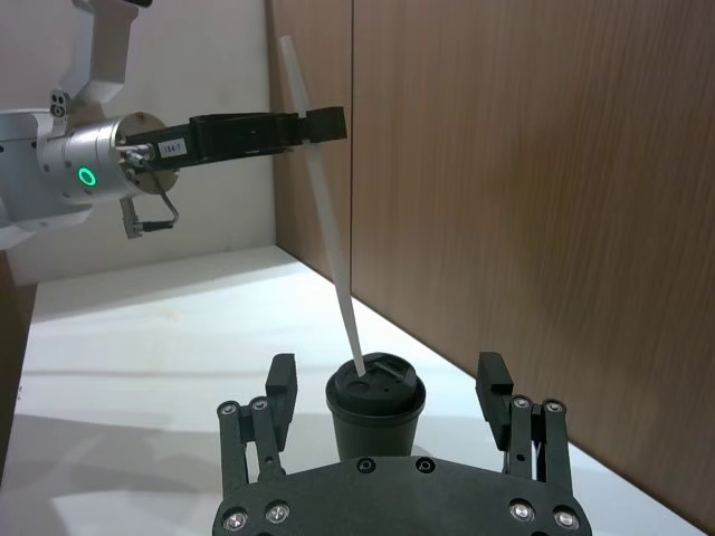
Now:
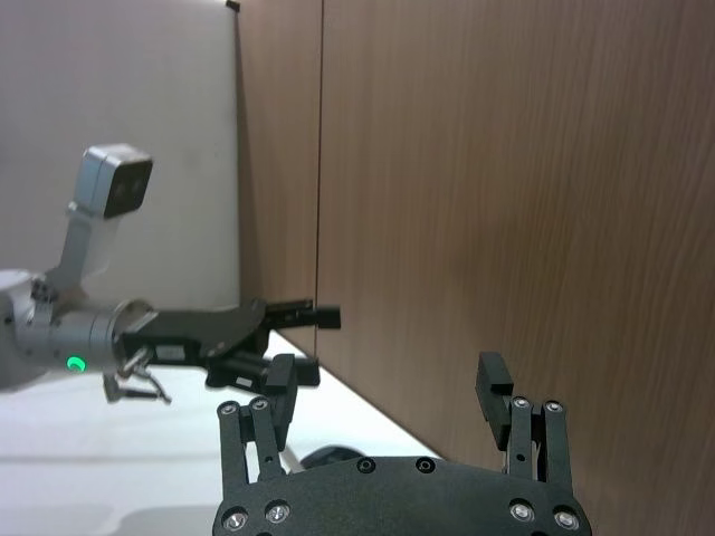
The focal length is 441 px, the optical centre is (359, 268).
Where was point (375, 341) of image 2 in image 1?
[411, 268]
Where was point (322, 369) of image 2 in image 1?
[356, 300]
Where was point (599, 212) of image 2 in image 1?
[654, 106]
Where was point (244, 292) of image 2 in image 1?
[280, 231]
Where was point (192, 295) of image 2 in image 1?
[230, 235]
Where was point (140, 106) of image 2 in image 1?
[171, 41]
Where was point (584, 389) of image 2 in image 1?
[629, 299]
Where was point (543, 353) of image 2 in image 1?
[585, 266]
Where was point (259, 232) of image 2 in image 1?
[294, 169]
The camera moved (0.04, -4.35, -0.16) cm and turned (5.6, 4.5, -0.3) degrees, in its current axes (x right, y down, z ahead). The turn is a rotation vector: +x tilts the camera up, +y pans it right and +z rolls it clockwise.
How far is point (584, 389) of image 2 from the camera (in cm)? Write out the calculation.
Match in image 1: (629, 299)
Lens distortion: small
Without the rotation = (629, 299) rotated by (-5.6, -4.5, 0.3) degrees = (586, 342)
Disparity in y = 342 - 389 = -47 px
Pixels from centre = 342 - 268 = 74 px
Depth = (focal length × move down - pixels from centre × move ahead) / disparity = (441 × (-4.35) - 74 × (-0.16)) / (-47) = (-1918.35 - (-11.84)) / (-47) = -1906.51 / (-47) = 40.6 cm
